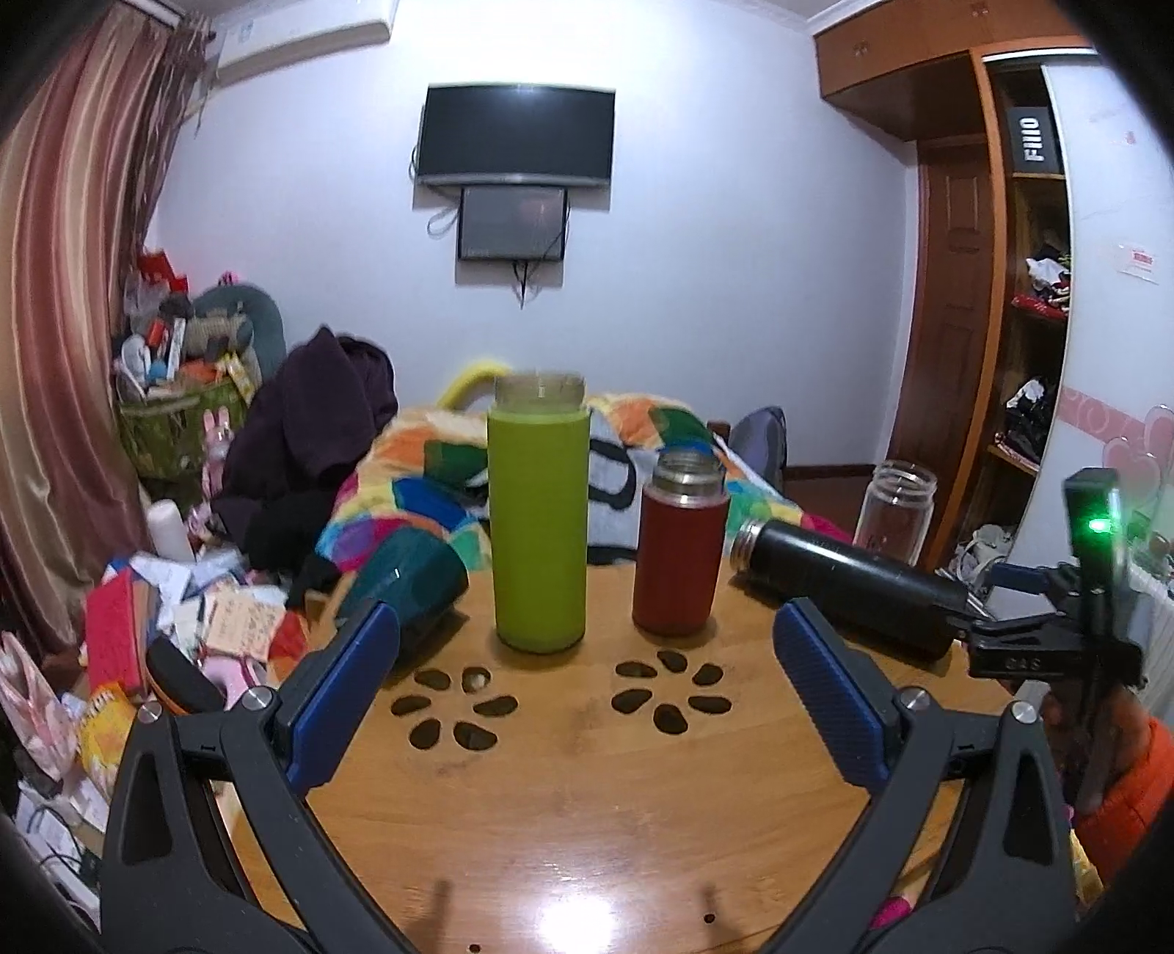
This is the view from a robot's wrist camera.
Query: A cursor meant for the shorter red cup at x=679, y=547 was placed on the dark teal cup at x=408, y=584 by mistake. Which direction, as seen in this photo, corrects it: right or left?
Result: Right
Query: Does nudging the shorter red cup at x=679, y=547 toward the left edge of the picture mean closing in on the dark teal cup at x=408, y=584 sideways?
Result: Yes
Query: Sliding the black cup at x=852, y=588 straight sideways out of the frame, which way is the longer trip, right or left?
Result: Left
Query: Suppose a straight sweep across the picture passes the tall green cup at x=540, y=514 and then the black cup at x=852, y=588. Does it end on the right or left side?
Result: Right
